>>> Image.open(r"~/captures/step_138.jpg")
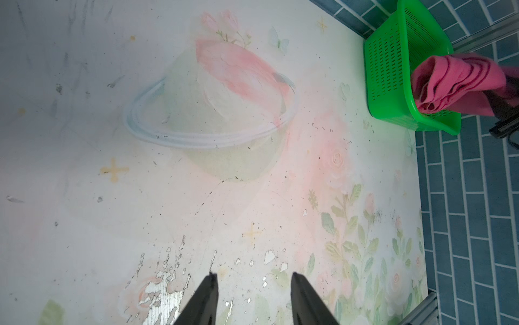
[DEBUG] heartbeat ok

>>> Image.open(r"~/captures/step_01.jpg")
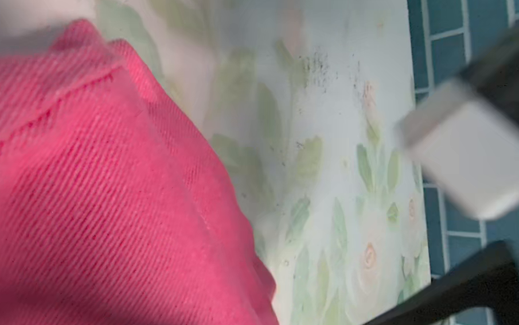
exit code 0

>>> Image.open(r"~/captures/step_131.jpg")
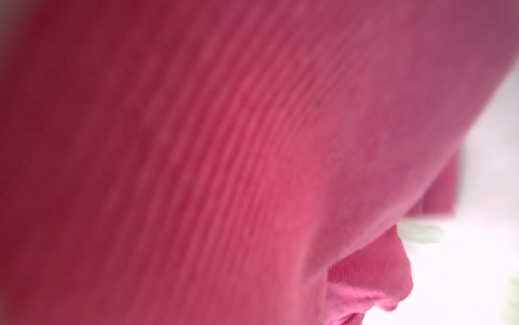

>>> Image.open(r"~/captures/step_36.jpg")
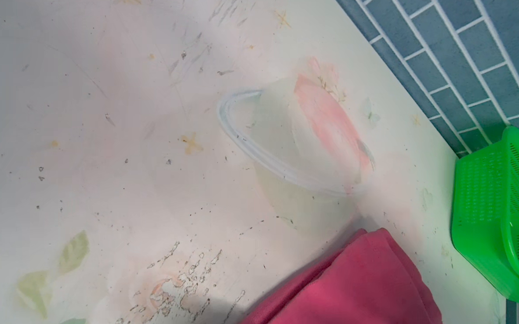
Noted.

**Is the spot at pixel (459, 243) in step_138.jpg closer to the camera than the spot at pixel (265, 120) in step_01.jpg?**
no

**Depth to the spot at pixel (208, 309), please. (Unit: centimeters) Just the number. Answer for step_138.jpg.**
7.4

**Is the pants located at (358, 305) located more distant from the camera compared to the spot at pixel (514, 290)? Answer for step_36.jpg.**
no

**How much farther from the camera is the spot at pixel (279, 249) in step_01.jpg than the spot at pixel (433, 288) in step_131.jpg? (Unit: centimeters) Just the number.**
11.1

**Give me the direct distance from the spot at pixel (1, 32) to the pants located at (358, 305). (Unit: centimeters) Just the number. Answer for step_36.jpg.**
42.2

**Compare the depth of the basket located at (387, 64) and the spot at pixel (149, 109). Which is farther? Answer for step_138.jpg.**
basket located at (387, 64)

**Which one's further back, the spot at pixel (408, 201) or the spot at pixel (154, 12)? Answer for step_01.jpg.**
spot at pixel (408, 201)

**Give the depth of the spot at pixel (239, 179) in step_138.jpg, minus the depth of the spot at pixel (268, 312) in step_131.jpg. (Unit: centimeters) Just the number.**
19.9

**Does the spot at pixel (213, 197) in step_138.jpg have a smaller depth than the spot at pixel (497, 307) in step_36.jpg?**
yes

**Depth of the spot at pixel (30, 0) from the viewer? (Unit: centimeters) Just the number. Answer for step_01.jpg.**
11.7

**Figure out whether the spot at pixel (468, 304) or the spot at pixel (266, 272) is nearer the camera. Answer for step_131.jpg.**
spot at pixel (266, 272)

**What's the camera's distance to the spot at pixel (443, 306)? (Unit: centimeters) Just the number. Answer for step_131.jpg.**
15.3

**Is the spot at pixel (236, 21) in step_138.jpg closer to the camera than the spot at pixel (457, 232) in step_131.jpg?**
no

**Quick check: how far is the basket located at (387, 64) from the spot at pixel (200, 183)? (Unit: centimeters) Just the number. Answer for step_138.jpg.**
48.3

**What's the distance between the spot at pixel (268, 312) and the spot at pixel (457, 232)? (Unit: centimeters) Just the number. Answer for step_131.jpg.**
13.9

